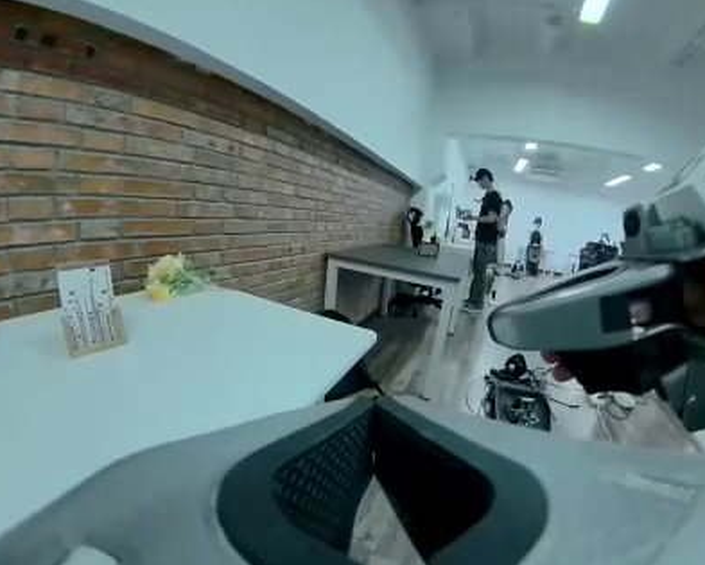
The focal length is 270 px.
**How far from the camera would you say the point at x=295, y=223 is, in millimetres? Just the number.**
1331

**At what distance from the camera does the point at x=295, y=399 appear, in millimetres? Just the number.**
344

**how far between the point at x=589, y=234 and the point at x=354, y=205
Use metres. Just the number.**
4.043

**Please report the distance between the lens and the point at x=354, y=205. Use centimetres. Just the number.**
184.0

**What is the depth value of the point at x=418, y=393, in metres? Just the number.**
1.547

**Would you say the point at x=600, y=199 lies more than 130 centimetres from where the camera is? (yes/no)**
Yes.

